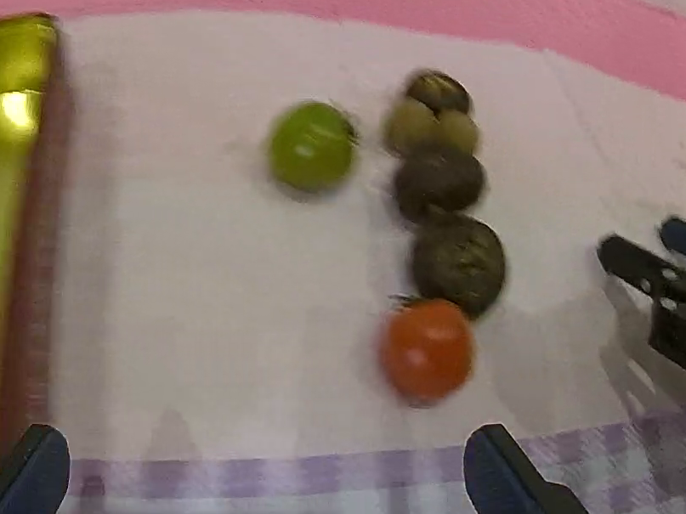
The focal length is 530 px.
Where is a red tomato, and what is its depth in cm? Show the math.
Pixel: (428, 341)
Edges: (382, 366), (472, 336)
Size in pixels = sqrt((472 - 382)^2 + (366 - 336)^2) = 95 px
True size: about 3.2 cm
Depth = focal length * true size / size in pixels = 530 * 3.2 / 95 = 17.9 cm
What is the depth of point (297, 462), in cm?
16.9
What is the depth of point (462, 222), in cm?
19.5
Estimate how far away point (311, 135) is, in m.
0.199
